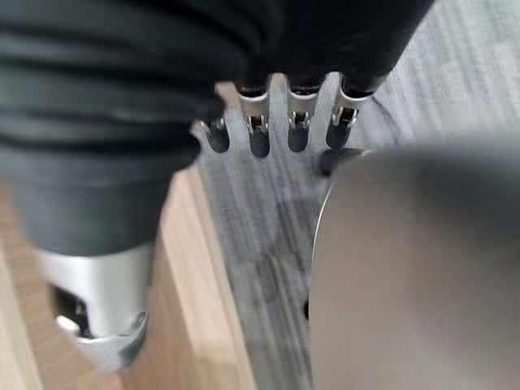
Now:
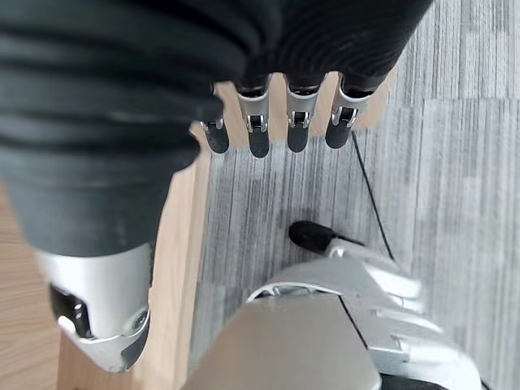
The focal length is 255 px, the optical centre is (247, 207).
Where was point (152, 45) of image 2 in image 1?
on the gripper
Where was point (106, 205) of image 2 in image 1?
on the gripper
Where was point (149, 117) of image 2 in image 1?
on the gripper
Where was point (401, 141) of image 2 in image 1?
hidden
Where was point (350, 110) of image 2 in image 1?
on the gripper
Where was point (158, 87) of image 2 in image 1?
on the gripper
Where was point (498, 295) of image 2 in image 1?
hidden
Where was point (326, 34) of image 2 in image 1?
on the gripper
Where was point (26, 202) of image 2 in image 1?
on the gripper
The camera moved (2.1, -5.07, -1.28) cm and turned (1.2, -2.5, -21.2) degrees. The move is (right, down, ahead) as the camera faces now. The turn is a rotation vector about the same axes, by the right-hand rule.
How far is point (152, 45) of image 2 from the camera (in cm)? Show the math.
In image 1: it moves with the camera, so can't triangulate
Depth ≈ 4.7 cm
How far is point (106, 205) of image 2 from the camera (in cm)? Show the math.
In image 1: it moves with the camera, so can't triangulate
Depth ≈ 5.5 cm
